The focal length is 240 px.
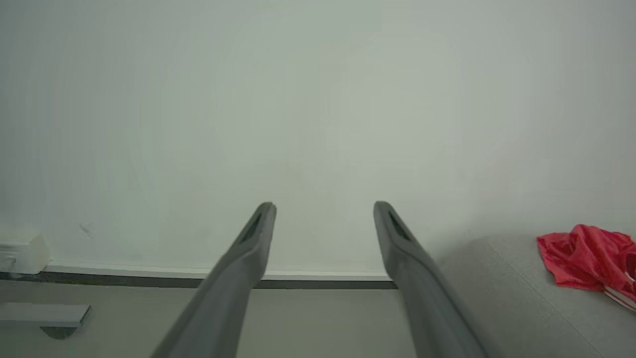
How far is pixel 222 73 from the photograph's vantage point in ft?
1.450

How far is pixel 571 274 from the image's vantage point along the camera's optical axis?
45.2 centimetres

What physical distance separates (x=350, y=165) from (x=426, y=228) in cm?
33.1

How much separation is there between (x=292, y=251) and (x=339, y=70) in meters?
0.466

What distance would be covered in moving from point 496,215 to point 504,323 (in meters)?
0.371

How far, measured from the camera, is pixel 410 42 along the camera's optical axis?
1.527ft

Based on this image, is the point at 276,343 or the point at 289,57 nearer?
the point at 289,57

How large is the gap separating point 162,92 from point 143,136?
0.322 ft

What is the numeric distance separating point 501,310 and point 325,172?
1.538 ft

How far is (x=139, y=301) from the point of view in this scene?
0.607 meters

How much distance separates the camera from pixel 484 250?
0.564 m

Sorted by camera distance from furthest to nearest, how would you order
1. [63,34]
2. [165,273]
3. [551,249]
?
[165,273] > [551,249] > [63,34]

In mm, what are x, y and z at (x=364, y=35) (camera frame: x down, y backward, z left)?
(-292, -448, -89)

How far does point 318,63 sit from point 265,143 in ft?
0.631

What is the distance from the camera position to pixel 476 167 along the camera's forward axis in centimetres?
63.3

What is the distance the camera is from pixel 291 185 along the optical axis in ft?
1.883

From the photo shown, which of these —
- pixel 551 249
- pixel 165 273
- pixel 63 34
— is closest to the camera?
pixel 63 34

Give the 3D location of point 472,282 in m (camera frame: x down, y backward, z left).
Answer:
(0.216, -0.555, -0.363)

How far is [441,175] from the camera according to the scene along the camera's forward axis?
0.628m

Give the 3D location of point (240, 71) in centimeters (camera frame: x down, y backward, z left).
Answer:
(-22.0, -44.5, 14.2)

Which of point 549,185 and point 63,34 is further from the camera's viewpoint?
point 549,185

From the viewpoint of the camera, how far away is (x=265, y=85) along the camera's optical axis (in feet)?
1.517

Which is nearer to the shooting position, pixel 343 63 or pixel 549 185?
pixel 343 63
